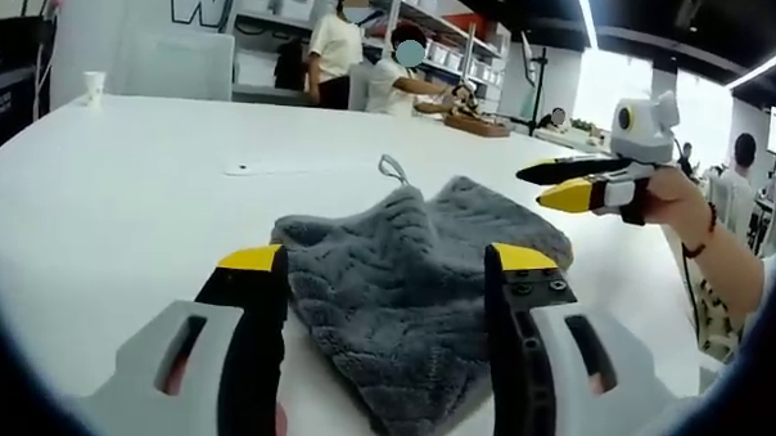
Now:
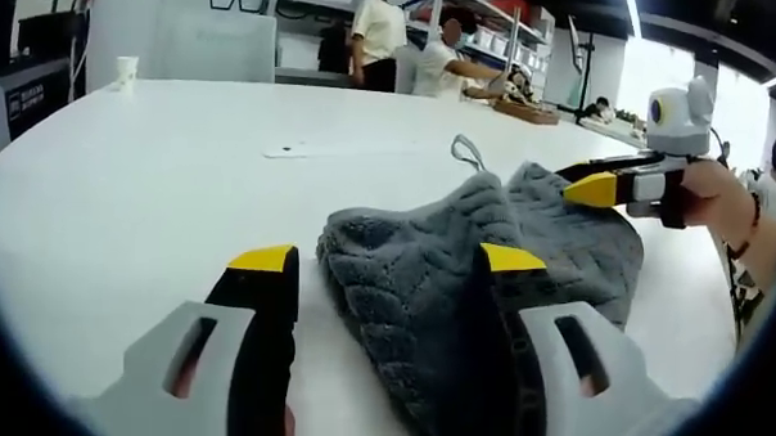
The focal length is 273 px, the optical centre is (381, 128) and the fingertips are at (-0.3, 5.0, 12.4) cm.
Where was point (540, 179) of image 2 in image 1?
[467, 190]
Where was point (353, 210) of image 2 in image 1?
[294, 216]
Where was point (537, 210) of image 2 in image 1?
[462, 217]
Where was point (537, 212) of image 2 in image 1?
[461, 219]
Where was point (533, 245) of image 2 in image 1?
[451, 246]
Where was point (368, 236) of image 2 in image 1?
[304, 236]
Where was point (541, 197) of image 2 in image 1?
[467, 206]
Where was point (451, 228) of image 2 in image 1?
[378, 231]
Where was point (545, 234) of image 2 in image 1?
[464, 237]
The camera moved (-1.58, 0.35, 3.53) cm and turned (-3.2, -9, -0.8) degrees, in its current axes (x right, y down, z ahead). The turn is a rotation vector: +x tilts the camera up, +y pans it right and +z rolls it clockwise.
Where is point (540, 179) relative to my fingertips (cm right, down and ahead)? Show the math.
In image 1: (467, 190)
Lens distortion: too large to triangulate
Depth: about 22.1 cm
Right of the camera: about 14.8 cm
Down from the camera: about 4.8 cm
Offset = (right, down, depth) - fingertips = (14.8, 4.8, 22.1) - (-0.3, 5.0, 12.4) = (15.1, -0.2, 9.7) cm
Between the fingers? no
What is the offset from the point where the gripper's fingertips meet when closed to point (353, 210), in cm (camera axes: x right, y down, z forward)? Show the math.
In image 1: (294, 216)
Lens distortion: too large to triangulate
Depth: about 13.6 cm
Right of the camera = (x - centre x) * depth / focal length = (353 - 381) * 13.6 / 273 = -1.4 cm
Down from the camera = (y - centre y) * depth / focal length = (210 - 128) * 13.6 / 273 = 4.1 cm
Offset = (right, down, depth) - fingertips = (-1.4, 4.1, 13.6) - (-0.3, 5.0, 12.4) = (-1.1, -0.9, 1.2) cm
Between the fingers? maybe
